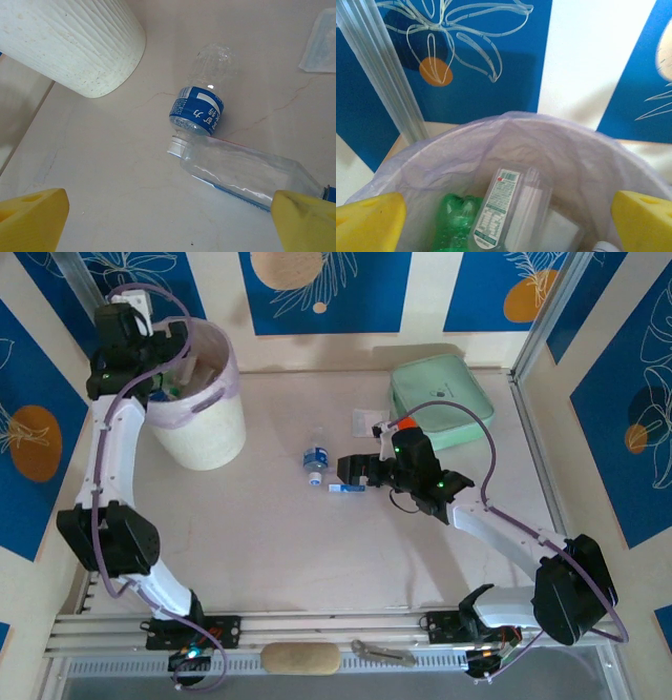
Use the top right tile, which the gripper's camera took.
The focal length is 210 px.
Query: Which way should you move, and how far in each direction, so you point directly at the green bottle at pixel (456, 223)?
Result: left: 2.2 inches / down: 4.9 inches
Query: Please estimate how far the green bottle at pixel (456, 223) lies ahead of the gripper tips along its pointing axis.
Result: approximately 3.5 inches
